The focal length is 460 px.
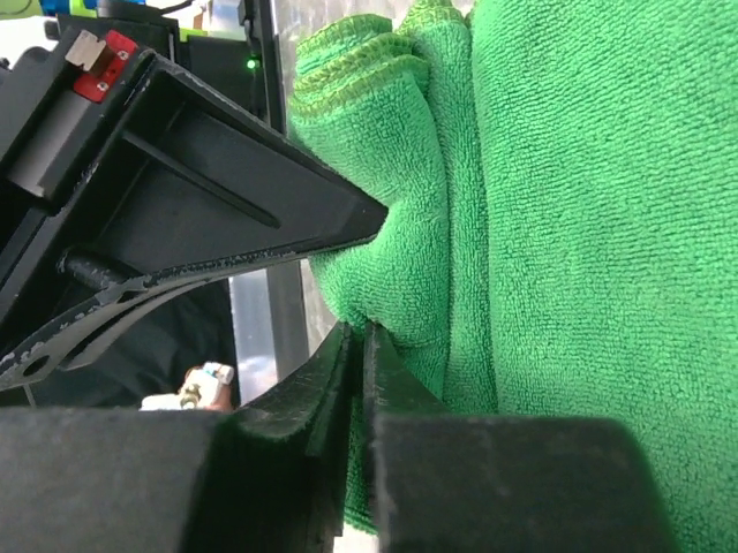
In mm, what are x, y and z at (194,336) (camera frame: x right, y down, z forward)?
(-434, 148, 1065)

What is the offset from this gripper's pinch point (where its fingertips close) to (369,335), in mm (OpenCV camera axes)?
(3, -1, -22)

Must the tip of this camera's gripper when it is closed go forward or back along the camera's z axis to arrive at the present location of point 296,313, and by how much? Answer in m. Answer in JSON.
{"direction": "forward", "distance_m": 0.234}

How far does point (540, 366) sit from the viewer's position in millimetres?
116

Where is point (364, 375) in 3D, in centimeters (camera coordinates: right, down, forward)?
(-0.3, 2.2, 9.8)

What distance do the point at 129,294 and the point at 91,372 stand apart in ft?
3.32

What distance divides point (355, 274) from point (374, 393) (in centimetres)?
5.8

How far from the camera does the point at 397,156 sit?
130 millimetres

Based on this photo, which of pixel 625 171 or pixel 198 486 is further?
pixel 625 171

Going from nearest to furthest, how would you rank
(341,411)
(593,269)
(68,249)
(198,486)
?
(198,486) → (341,411) → (593,269) → (68,249)

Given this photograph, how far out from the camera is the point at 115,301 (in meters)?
0.13

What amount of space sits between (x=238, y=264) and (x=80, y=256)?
0.04m

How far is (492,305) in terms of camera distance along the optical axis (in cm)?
12.8

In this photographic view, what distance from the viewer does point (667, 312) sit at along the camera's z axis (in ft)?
0.29

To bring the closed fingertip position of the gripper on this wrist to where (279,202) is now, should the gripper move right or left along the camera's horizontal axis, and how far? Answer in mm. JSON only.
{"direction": "left", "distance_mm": 25}

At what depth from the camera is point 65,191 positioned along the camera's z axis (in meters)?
0.12

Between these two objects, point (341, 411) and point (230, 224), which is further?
point (230, 224)

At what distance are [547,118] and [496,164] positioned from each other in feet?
0.06

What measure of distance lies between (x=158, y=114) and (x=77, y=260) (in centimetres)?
4.8

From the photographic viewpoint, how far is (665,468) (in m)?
0.09

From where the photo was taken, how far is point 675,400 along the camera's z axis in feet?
0.29

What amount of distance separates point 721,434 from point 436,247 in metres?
0.08

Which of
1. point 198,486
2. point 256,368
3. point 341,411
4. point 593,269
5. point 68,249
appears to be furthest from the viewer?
point 256,368

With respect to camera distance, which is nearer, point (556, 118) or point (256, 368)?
point (556, 118)

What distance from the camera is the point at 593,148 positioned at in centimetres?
10.0

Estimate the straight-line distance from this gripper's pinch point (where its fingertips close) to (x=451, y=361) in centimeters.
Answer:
3.1

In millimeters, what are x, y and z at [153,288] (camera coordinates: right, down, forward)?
(-65, 4, 131)
